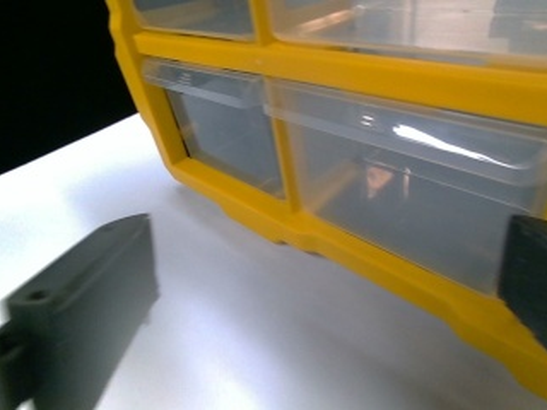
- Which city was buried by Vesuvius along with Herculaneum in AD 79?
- Pompeii was buried along with Herculaneum when Vesuvius erupted in AD 79.
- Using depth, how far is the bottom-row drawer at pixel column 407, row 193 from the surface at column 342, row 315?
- 71 mm.
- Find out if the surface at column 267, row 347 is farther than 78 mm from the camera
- Yes.
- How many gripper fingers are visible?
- Two.
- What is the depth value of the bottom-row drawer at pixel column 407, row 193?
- 158 mm.
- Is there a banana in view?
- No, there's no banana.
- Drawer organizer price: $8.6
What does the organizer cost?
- The organizer costs $8.6.
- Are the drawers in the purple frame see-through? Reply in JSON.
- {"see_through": true, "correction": "The frame is yellow, not purple."}
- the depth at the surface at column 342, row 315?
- 187 mm.
